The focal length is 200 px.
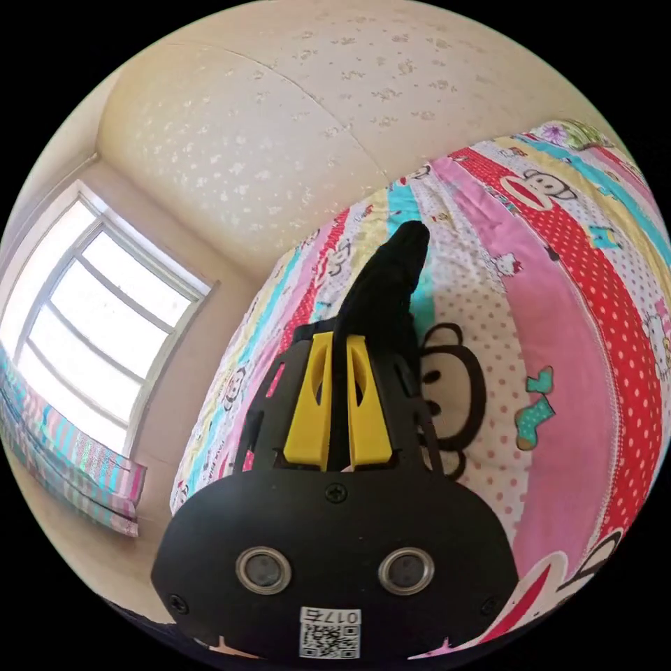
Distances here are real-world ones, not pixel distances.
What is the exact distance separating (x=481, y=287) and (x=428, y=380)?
6.02 inches

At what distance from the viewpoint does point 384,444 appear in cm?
6.3

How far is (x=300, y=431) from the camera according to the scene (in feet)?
0.219

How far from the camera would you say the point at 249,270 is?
1375 mm

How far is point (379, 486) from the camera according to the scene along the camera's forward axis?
46 mm

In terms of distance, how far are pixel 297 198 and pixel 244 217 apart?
389mm

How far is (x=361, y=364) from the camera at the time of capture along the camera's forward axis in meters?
0.097

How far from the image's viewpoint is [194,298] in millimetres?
1276

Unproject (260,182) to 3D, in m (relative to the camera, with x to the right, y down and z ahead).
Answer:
(-0.395, -0.838, 0.773)

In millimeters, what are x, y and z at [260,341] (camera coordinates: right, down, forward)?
(-261, -6, 645)

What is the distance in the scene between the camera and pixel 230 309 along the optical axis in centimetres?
127.7

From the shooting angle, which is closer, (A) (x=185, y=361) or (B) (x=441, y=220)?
(B) (x=441, y=220)

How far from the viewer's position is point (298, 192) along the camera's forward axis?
80.7 cm

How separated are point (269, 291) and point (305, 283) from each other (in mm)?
359

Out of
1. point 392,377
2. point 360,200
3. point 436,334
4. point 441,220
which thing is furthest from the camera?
point 360,200

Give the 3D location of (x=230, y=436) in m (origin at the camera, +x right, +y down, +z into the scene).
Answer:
(-0.284, 0.250, 0.447)

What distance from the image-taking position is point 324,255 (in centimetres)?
66.2

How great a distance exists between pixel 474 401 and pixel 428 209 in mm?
484

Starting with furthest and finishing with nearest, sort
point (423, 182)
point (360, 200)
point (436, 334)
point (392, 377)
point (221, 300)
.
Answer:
point (221, 300) → point (360, 200) → point (423, 182) → point (436, 334) → point (392, 377)

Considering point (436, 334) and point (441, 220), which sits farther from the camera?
point (441, 220)

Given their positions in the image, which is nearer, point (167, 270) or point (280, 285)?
point (280, 285)

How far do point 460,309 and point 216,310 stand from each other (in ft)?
4.620
